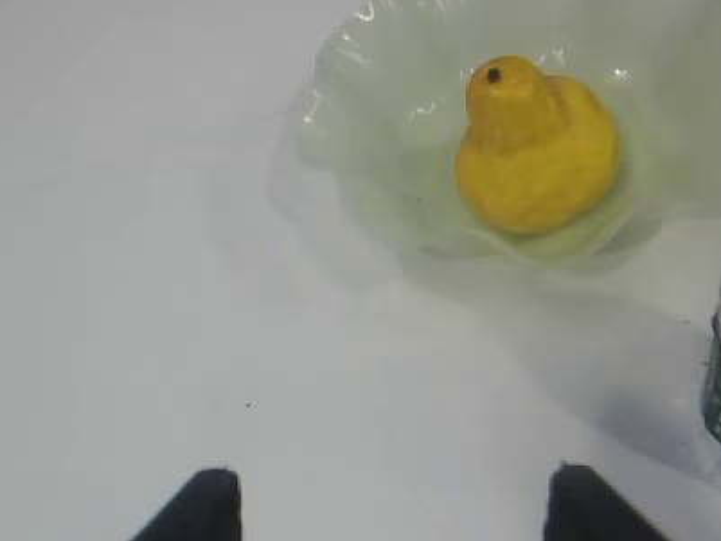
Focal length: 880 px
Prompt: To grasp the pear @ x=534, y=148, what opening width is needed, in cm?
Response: Just about 6.8 cm.

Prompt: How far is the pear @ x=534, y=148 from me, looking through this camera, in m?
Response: Close to 0.376 m.

